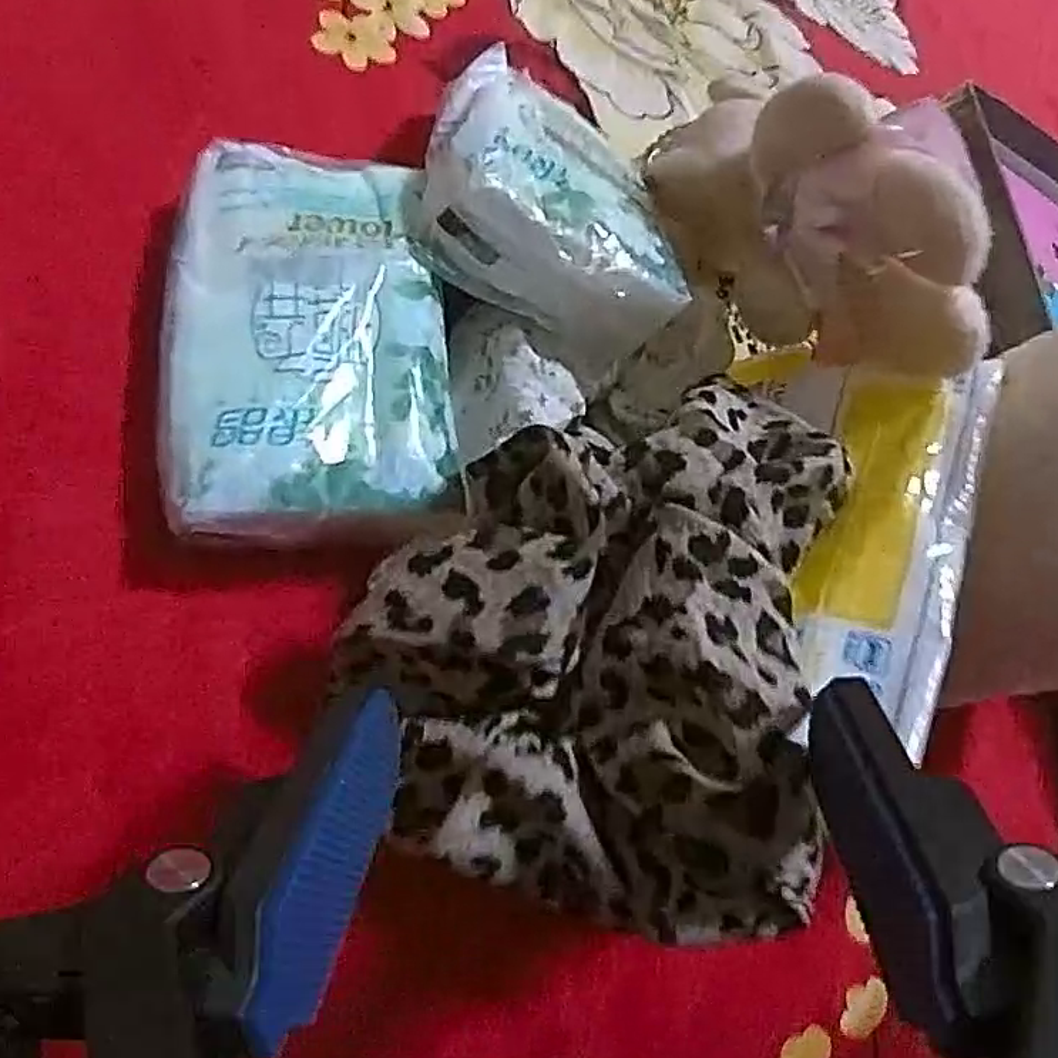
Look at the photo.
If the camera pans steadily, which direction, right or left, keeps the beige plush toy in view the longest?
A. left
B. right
B
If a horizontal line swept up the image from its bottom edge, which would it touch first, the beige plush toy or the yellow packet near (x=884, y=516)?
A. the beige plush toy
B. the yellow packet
B
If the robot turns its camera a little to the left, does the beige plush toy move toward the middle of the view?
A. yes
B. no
B
